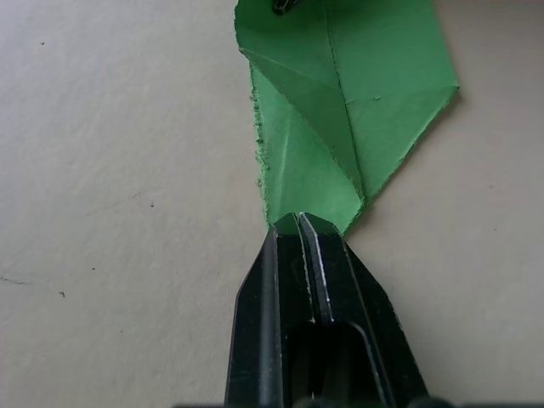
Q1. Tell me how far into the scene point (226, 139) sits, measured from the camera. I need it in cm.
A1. 11.2

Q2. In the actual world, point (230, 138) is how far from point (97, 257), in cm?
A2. 5.5

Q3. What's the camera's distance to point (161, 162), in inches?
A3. 4.3

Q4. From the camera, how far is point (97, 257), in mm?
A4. 98

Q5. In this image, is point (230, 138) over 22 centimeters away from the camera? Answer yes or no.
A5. No.

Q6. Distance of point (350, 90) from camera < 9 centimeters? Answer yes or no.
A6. No.

